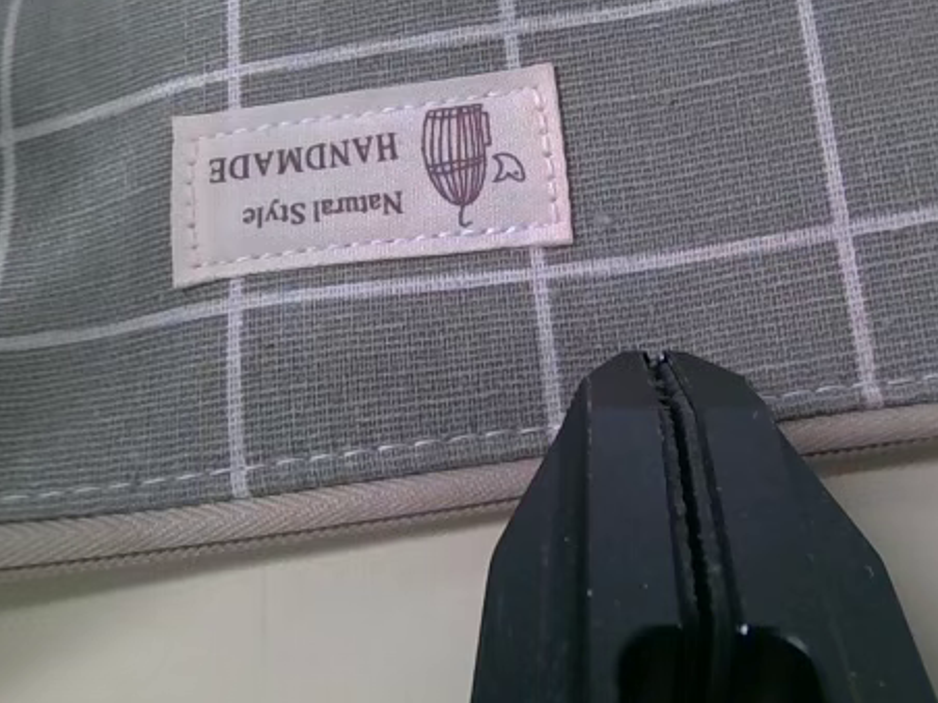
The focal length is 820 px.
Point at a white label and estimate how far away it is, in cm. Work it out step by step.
Location: (370, 175)
Edge pixels: (171, 197), (565, 152)
Span in pixels = √((565 − 171)² + (197 − 152)²) = 397 px
Real span ≈ 5.6 cm
Distance from the camera = focal length × real span / span in pixels = 820 × 5.6 / 397 = 11.6 cm
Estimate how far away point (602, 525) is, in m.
0.064
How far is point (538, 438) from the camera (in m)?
0.100
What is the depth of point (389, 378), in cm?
10.3
